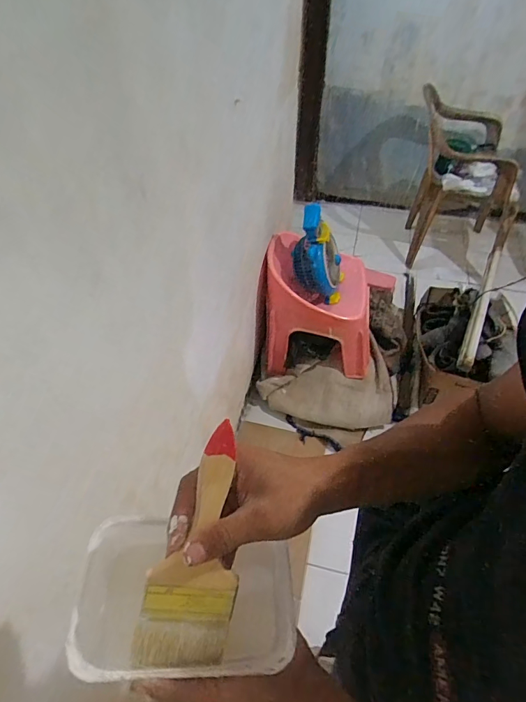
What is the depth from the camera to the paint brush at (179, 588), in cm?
29.9
